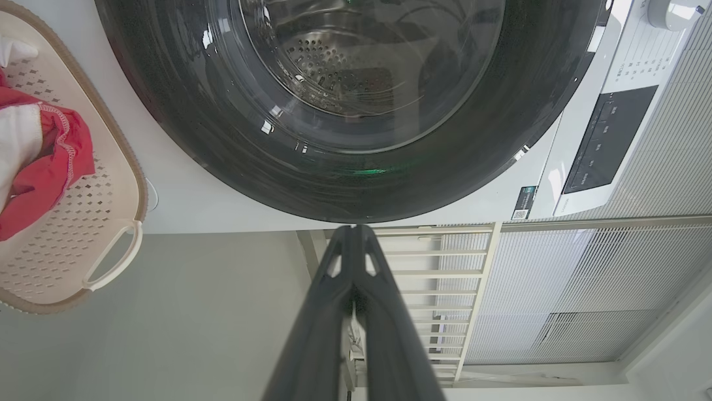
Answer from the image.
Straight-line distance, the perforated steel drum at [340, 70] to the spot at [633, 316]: 2659 mm.
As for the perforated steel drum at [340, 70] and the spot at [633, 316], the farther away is the spot at [633, 316].
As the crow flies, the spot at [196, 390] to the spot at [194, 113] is 807 mm.
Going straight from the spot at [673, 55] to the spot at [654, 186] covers 1650 mm.
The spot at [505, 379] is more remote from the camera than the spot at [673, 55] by 2052 mm.
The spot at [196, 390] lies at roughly 832 mm from the camera.
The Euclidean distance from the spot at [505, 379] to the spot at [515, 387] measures 84 mm.
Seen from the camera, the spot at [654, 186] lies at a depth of 1517 mm.
